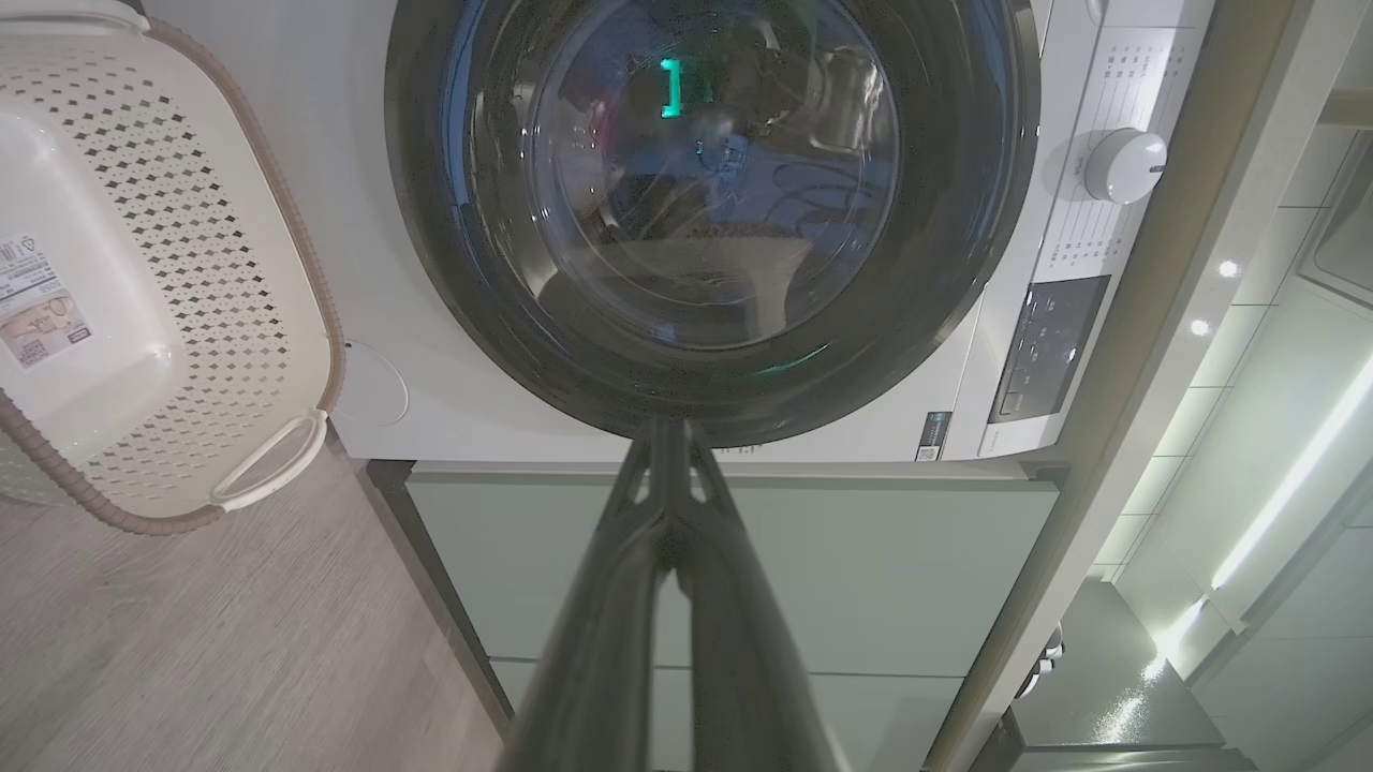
If the camera pans left, will the white dial drift toward the middle of the frame? -> no
If the white dial were knocked straight sideways toward the farther of the photo's left and right edges, which edge would it head for, left or right? -> left
